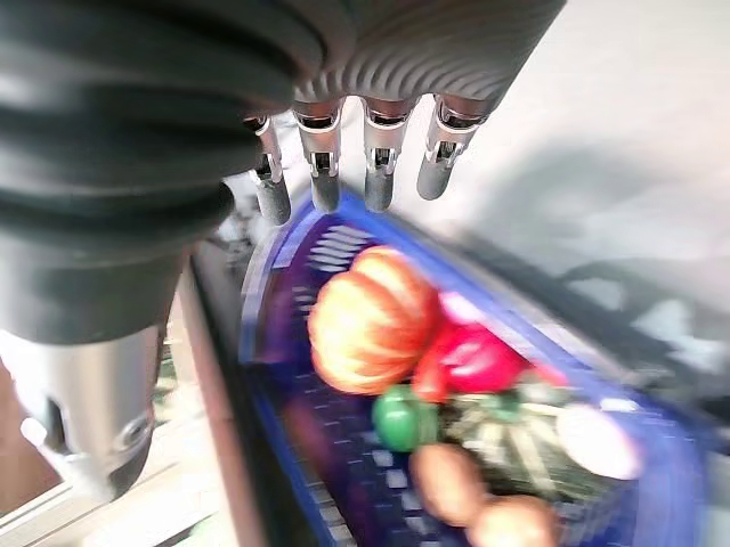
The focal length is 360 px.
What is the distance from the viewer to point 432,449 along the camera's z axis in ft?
1.519

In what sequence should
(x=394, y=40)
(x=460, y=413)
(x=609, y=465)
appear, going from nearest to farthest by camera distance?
(x=394, y=40) < (x=609, y=465) < (x=460, y=413)

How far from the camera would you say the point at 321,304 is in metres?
0.472

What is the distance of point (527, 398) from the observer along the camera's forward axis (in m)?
0.429

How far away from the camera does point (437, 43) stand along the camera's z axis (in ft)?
0.227

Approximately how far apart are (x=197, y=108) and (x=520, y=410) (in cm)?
47.5

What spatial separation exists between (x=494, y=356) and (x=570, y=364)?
17.6cm

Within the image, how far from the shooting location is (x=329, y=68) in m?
0.071

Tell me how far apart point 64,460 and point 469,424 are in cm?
46.9

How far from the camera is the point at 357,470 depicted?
44.6 centimetres

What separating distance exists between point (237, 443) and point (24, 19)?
1.470ft

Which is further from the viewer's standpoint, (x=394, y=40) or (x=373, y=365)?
(x=373, y=365)

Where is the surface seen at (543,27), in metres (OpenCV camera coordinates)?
(0.041, -0.056, 0.076)

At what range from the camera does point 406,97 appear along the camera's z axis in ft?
0.303

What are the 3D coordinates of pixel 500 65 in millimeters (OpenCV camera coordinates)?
(34, -51, 81)

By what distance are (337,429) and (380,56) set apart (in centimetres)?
48.2

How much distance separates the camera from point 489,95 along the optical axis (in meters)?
0.096

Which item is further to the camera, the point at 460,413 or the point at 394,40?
the point at 460,413

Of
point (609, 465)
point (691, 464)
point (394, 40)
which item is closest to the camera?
point (394, 40)

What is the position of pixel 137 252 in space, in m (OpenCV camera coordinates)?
(-0.030, -0.005, 0.051)

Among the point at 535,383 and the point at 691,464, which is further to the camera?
the point at 535,383

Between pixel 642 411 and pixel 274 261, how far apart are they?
0.406 m

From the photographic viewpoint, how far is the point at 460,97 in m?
0.101
